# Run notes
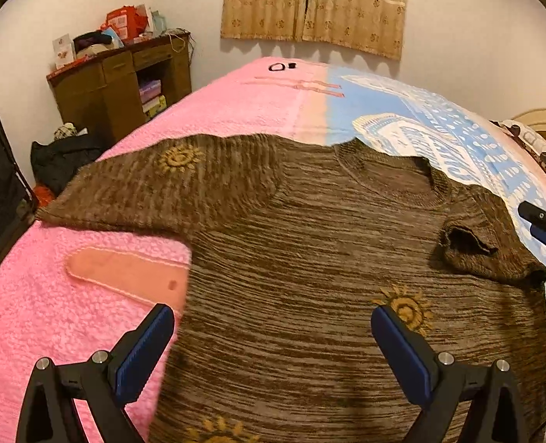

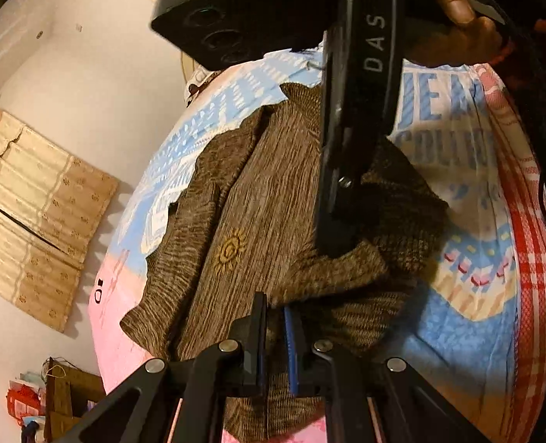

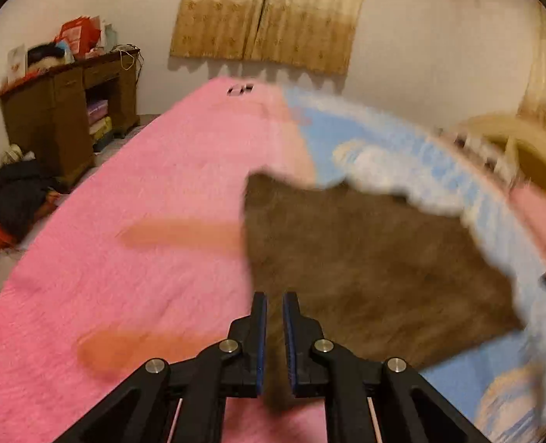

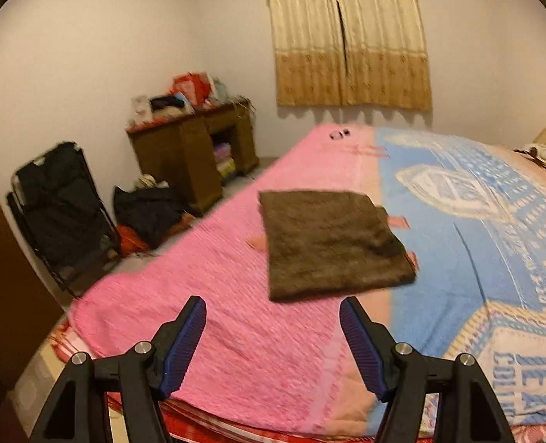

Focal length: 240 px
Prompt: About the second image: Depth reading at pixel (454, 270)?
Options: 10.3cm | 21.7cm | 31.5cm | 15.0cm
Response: 10.3cm

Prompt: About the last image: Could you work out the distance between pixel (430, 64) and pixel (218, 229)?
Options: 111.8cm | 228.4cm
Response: 228.4cm

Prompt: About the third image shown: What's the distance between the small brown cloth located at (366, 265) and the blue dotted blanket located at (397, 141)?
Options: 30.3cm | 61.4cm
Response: 61.4cm

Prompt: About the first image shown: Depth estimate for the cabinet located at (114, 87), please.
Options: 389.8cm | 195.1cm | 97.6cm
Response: 97.6cm

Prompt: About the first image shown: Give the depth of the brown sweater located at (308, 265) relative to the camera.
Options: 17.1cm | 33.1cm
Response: 17.1cm

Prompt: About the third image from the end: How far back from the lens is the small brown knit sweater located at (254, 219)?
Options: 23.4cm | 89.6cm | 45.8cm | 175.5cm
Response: 23.4cm

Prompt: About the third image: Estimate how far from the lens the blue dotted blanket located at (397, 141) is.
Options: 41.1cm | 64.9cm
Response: 64.9cm

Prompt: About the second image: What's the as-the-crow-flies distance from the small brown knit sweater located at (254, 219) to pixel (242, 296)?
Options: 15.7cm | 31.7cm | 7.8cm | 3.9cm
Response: 7.8cm

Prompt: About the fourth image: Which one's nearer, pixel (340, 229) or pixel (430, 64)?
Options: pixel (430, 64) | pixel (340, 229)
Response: pixel (340, 229)

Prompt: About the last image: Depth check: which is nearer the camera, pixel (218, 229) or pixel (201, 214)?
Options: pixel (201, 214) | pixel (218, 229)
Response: pixel (218, 229)

